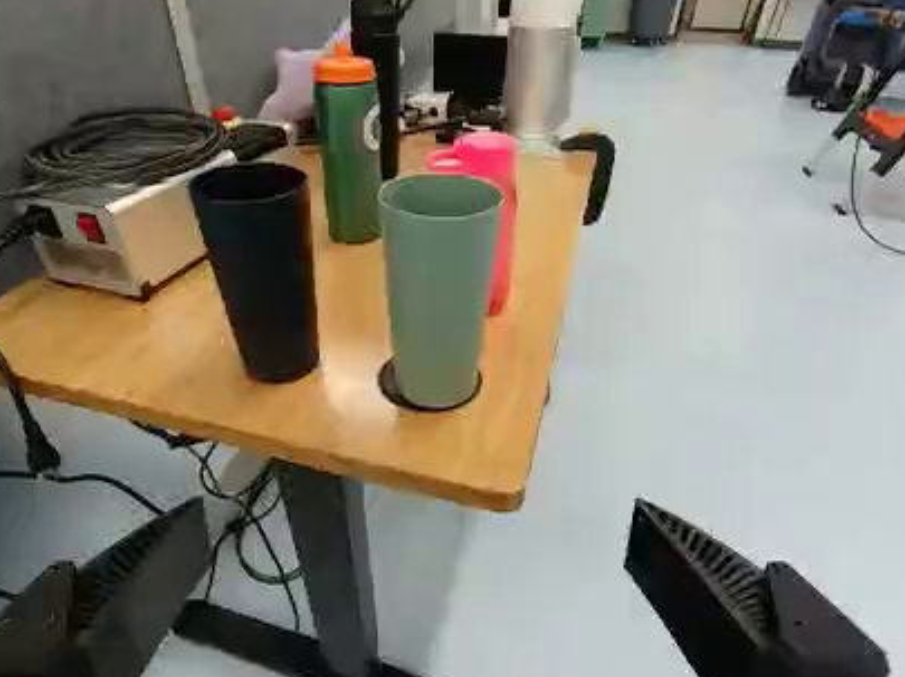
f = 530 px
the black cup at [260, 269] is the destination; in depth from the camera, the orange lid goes closer
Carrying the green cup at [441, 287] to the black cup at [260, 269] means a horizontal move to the left in the frame.
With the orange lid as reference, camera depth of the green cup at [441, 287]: closer.
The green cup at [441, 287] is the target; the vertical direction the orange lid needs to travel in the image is down.
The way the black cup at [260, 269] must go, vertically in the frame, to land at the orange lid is up.
